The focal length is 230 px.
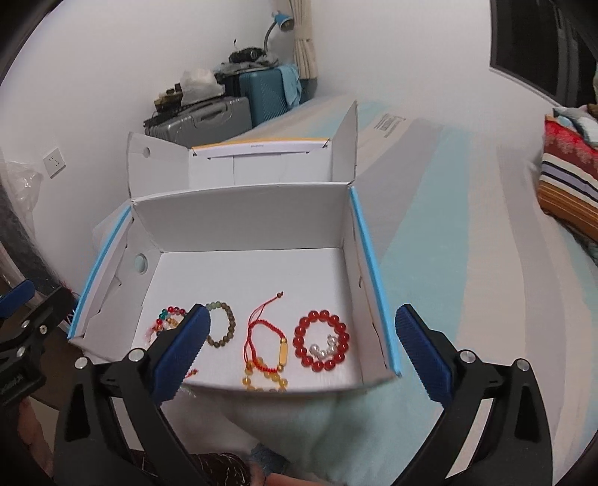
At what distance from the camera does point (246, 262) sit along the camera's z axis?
34.9 centimetres

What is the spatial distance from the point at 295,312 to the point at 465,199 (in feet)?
1.722

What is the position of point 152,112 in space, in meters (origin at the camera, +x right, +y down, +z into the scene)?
(-0.681, -0.584, 0.731)

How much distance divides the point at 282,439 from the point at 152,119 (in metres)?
1.044

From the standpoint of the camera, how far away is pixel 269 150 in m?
0.481

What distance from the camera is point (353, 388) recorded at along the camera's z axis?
0.720ft

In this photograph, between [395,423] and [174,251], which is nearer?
[395,423]

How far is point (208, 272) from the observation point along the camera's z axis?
0.337 m

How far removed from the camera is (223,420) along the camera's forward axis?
0.195 meters

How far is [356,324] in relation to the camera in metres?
0.262

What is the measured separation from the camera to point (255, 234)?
13.41 inches

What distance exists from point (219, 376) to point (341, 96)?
1.341 meters

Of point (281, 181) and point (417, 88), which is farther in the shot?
point (417, 88)

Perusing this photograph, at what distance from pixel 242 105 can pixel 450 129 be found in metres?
1.000

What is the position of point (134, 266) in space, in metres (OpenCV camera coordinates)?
(-0.265, 0.035, 0.283)

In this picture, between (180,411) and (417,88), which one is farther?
(417,88)

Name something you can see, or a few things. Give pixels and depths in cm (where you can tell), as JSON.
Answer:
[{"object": "olive-brown bead bracelet", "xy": [222, 325]}, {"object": "gold tube", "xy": [283, 353], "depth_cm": 25.2}, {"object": "open white cardboard box", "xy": [239, 221], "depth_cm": 32.0}, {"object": "folded striped blanket", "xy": [568, 187]}, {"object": "yellow bead bracelet", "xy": [263, 380]}, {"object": "bed", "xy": [467, 262], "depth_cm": 34.0}]

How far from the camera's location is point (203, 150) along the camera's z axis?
18.72 inches
